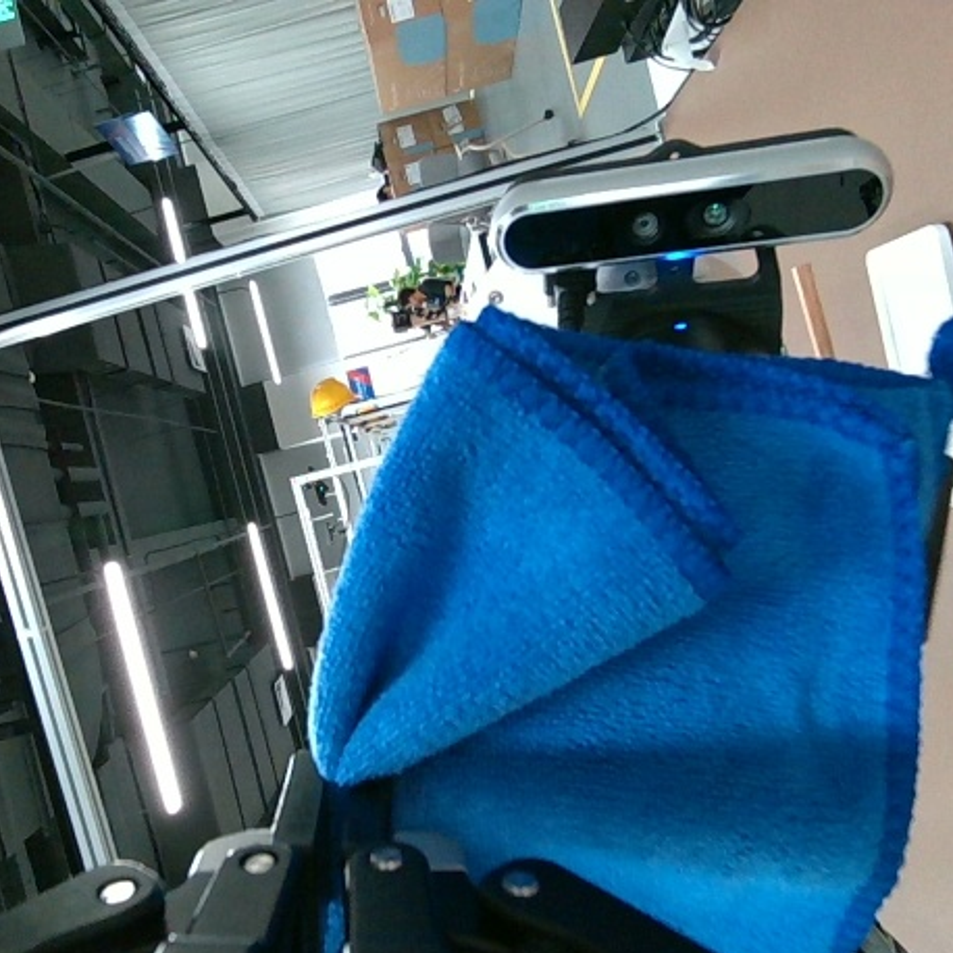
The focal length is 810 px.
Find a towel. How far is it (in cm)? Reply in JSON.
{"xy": [625, 635], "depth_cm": 13.8}
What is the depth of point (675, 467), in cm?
14.0
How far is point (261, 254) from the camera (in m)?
1.188
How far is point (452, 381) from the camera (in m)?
0.147
